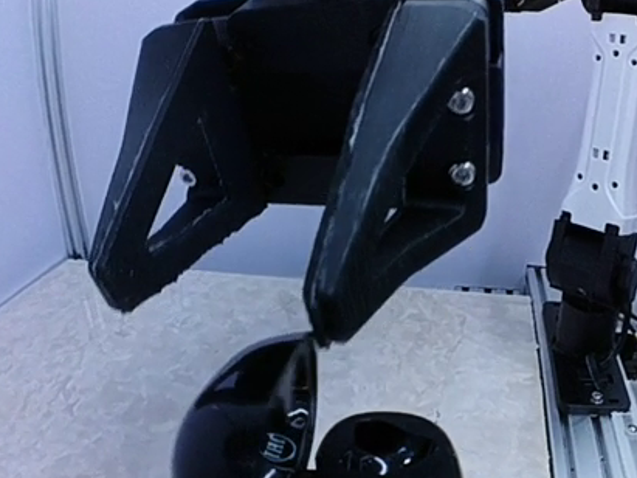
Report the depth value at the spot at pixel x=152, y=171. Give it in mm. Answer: The spot at pixel x=152, y=171 sits about 120mm away.
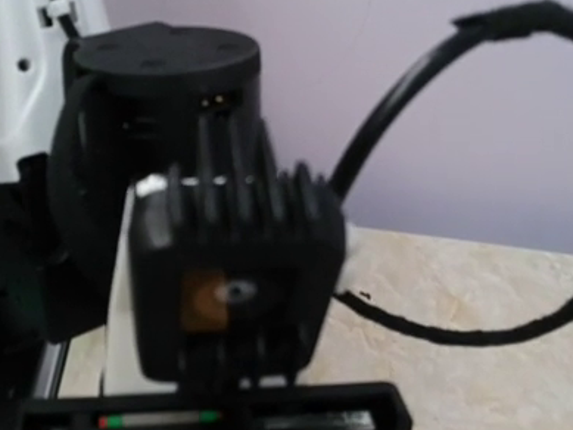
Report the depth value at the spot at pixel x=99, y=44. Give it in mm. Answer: The spot at pixel x=99, y=44 sits about 223mm away.
